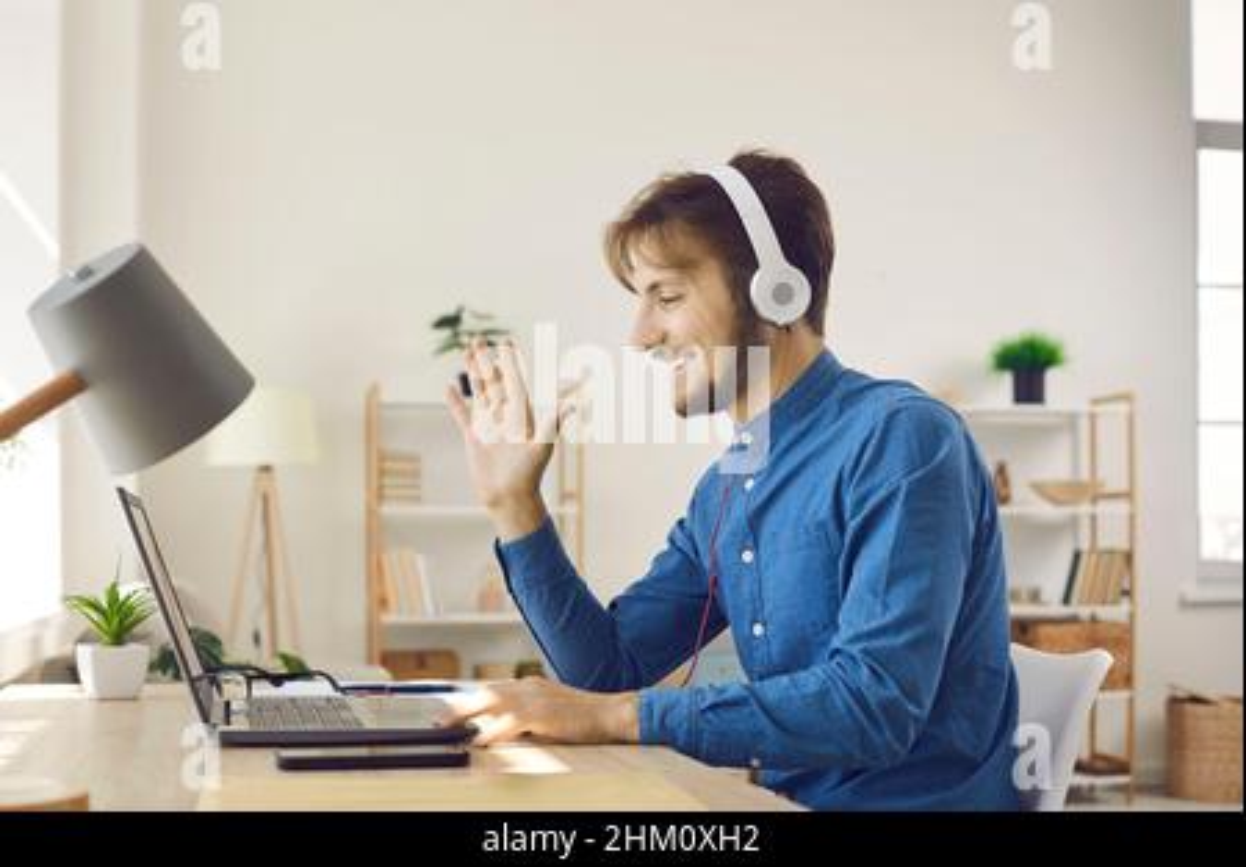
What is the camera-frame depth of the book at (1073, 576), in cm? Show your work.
Edges: (1079, 548), (1066, 605)
Real size parallel to the image plane: about 18.4 cm
Apparent size = sqrt((1079 - 1066)^2 + (605 - 548)^2) = 58 px
Focal length: about 1720 px
Depth = focal length * real size / apparent size = 1720 * 18.4 / 58 = 545.7 cm
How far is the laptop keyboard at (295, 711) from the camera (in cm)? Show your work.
Edges: (242, 712), (356, 713)
Real size parallel to the image plane: about 10.5 cm
Apparent size = sqrt((356 - 242)^2 + (713 - 712)^2) = 114 px
Depth = focal length * real size / apparent size = 1720 * 10.5 / 114 = 158.4 cm
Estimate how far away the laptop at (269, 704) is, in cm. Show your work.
Edges: (116, 491), (473, 731)
Real size parallel to the image plane: about 38.7 cm
Apparent size = sqrt((473 - 116)^2 + (731 - 491)^2) = 430 px
Depth = focal length * real size / apparent size = 1720 * 38.7 / 430 = 154.8 cm
